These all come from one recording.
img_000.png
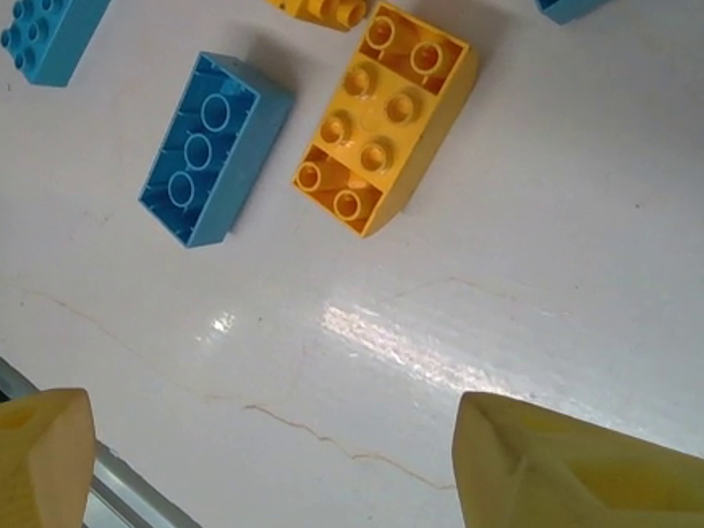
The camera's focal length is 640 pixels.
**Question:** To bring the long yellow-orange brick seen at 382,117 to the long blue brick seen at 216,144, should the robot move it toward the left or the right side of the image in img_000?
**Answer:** left

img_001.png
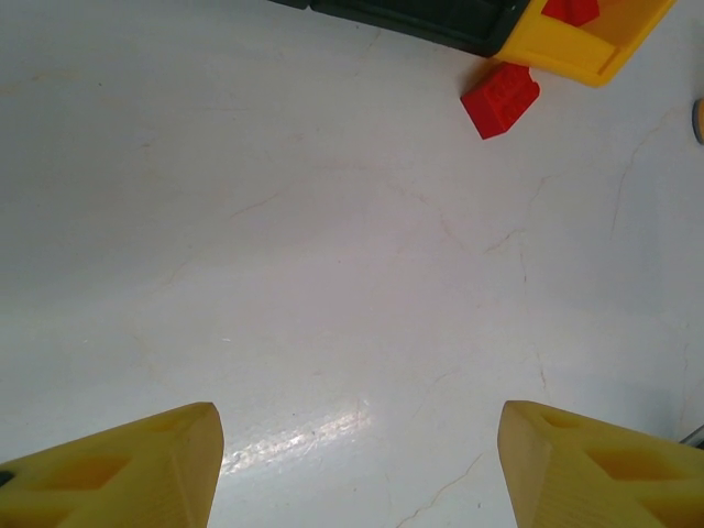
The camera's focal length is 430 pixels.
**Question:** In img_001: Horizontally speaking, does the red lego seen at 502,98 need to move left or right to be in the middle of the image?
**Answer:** left

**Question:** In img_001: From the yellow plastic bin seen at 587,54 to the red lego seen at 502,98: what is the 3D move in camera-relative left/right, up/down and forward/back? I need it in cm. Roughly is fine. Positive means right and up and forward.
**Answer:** -6, -4, -2

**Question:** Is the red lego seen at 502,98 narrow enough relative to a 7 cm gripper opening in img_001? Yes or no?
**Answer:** yes

